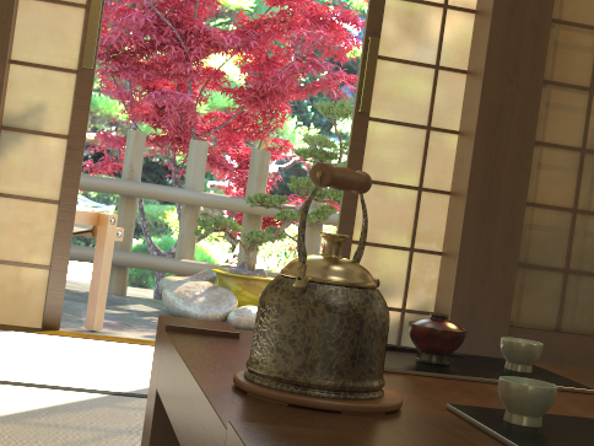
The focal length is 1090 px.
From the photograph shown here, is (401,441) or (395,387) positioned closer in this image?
(401,441)

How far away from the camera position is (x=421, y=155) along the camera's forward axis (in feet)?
14.5

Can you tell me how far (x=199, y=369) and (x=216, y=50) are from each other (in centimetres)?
623

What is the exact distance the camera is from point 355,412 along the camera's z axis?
1.30 m

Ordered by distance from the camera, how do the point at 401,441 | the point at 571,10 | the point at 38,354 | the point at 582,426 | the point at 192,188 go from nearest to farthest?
the point at 401,441, the point at 582,426, the point at 38,354, the point at 571,10, the point at 192,188

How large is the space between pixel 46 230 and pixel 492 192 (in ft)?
5.69

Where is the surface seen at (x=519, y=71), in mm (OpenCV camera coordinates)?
(879, -596, 4284)

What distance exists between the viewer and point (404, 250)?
4422 millimetres

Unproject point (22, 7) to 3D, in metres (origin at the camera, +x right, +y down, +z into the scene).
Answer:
(-1.03, -0.81, 4.08)

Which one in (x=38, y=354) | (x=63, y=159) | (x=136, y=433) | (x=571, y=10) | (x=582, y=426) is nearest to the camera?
(x=582, y=426)

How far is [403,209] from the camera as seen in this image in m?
4.42

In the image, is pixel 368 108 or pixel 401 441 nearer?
pixel 401 441

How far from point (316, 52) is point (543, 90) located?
638cm

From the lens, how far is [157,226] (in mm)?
10407

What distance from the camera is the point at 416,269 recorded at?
4.45 m

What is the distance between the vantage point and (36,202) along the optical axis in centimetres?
412

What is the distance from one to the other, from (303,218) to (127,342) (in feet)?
9.44

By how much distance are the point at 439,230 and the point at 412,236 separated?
12 centimetres

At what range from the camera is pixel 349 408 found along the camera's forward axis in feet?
4.26

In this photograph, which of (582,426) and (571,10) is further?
(571,10)

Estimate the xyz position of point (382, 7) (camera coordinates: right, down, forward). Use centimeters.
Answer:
(34, -86, 436)

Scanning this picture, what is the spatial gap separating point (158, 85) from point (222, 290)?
259 centimetres

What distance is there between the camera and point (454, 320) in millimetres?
4271
